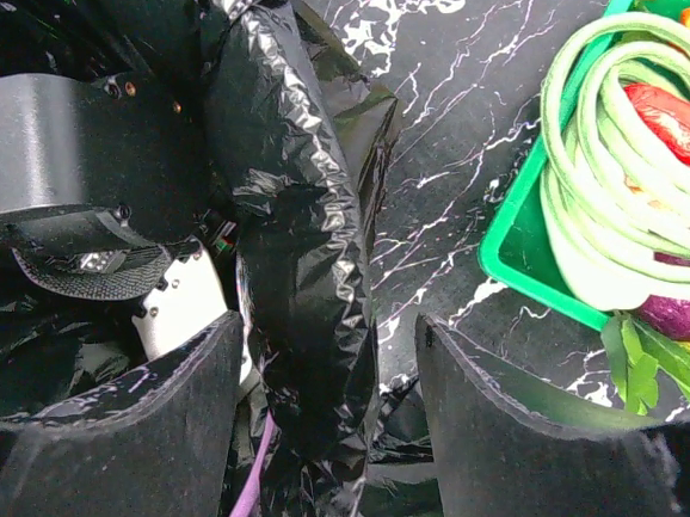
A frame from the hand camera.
Should the camera swing left or right to carry the green tray near [516, 256] away from the centre of the view?
Answer: left
To drag the green tray near [516, 256] toward the middle of the image, which side of it do you hold, left or right?
Answer: left
